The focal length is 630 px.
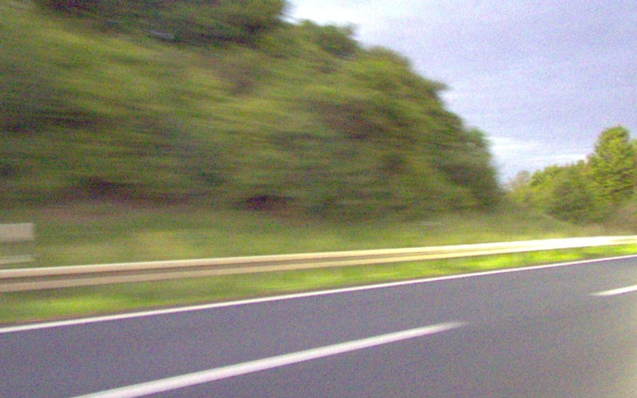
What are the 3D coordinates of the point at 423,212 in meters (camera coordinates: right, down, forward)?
(4.07, 0.55, 26.37)

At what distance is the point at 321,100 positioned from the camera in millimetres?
23058

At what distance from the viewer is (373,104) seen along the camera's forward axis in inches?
948

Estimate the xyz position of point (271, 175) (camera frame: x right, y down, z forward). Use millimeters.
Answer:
(-1492, -700, 19783)

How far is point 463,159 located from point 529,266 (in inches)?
498

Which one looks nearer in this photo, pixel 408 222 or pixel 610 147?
pixel 408 222

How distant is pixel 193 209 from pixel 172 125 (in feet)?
7.91

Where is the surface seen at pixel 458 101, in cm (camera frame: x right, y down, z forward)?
(792, -547, 3907)

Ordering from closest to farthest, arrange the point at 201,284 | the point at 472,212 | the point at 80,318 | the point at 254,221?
the point at 80,318
the point at 201,284
the point at 254,221
the point at 472,212

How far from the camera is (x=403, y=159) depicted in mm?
25657

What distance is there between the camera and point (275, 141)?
20426mm

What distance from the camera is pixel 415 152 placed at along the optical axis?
87.0 ft

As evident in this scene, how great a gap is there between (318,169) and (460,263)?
18.2 feet

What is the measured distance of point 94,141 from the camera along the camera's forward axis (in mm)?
15593

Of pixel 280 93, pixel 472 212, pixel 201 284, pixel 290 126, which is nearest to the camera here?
pixel 201 284

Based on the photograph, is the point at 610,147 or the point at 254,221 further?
the point at 610,147

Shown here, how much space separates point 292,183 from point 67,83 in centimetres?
770

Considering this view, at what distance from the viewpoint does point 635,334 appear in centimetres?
881

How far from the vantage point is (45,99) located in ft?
49.2

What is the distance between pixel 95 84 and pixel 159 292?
6.84 m

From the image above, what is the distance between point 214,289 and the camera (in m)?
12.2

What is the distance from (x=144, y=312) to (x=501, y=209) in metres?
27.1

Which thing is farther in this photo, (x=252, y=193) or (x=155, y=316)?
(x=252, y=193)
